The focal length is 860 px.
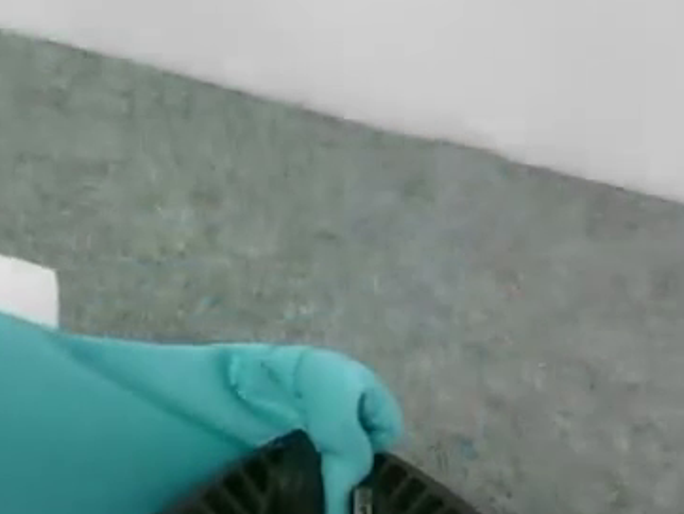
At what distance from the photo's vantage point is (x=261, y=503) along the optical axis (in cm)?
11.2

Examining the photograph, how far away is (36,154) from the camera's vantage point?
0.42 metres

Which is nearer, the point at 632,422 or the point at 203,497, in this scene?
the point at 203,497

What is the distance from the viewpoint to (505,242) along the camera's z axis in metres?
0.43

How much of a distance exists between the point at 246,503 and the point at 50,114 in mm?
361

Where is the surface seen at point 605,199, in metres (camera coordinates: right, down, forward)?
(0.142, -0.031, 0.460)

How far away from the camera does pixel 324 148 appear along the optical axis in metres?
0.45

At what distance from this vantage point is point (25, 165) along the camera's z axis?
41.1 centimetres

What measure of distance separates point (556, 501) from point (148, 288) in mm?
196

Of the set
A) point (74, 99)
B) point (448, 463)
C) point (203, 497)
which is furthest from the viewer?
point (74, 99)

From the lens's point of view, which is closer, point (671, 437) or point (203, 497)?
point (203, 497)

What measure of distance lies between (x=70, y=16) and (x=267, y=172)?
14.2 centimetres

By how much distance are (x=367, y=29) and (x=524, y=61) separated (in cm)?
8.5

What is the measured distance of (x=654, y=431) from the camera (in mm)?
373

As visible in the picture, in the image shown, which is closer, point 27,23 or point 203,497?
point 203,497

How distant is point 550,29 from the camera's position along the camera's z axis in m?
0.44

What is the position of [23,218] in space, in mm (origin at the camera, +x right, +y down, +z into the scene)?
(-143, -17, 392)

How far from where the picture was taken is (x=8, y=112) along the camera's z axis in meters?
0.43

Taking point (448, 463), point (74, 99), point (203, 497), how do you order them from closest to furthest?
point (203, 497) → point (448, 463) → point (74, 99)

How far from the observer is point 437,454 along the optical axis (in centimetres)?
34.9

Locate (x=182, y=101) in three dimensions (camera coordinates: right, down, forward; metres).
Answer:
(-0.083, -0.081, 0.454)

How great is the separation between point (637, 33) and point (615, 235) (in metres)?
0.10

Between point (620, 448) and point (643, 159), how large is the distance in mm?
194
